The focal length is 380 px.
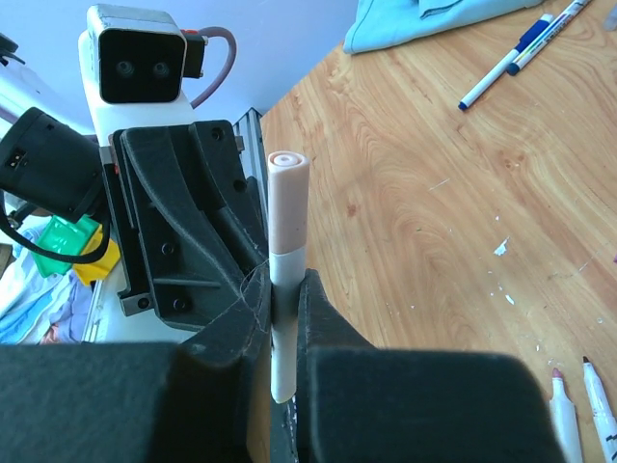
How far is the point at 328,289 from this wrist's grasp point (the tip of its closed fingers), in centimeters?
25.9

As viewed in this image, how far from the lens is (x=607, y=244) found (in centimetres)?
25.0

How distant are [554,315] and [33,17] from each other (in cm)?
74.4

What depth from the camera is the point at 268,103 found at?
29.43 inches

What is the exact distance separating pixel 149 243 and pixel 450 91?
14.30 inches

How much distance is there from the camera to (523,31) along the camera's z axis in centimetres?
37.7

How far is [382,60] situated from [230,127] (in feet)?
1.301

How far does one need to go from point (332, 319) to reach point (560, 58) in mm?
375

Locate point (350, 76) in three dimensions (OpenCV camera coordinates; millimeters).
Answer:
(67, -230, 564)

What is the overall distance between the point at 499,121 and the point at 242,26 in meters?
0.475

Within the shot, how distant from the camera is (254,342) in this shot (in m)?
0.078

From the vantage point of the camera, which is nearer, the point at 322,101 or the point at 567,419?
the point at 567,419

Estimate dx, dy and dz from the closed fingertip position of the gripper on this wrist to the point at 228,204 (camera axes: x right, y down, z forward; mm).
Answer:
(-31, -31, 33)

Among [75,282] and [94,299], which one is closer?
[94,299]

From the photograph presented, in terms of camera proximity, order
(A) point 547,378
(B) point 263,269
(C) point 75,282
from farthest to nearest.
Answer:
(C) point 75,282 > (A) point 547,378 > (B) point 263,269

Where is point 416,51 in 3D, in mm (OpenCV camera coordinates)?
(144, -229, 481)

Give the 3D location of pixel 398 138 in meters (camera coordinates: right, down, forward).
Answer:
(0.107, -0.105, 0.433)

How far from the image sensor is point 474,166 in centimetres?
34.7

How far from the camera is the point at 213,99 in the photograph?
28.55 inches

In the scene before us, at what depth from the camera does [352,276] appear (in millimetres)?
389

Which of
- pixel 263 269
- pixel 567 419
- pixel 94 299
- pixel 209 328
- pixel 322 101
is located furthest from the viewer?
pixel 94 299

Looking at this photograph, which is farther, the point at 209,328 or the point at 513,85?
the point at 513,85

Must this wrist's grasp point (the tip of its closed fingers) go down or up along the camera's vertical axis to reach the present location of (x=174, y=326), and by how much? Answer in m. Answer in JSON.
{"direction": "down", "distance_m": 0.030}

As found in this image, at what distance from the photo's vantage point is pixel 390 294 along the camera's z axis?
34.8cm

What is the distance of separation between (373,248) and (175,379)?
361 millimetres

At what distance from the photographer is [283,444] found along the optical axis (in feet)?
1.157

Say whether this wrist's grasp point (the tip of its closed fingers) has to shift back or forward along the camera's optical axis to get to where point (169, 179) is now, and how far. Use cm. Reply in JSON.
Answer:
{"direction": "forward", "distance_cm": 2.7}
